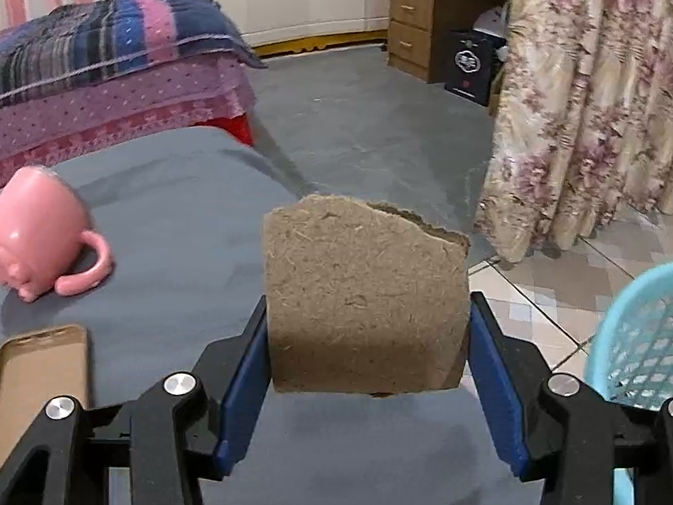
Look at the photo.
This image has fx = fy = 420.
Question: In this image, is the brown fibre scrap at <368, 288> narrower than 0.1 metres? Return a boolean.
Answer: True

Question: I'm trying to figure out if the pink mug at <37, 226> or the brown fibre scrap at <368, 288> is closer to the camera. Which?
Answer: The brown fibre scrap sits closer.

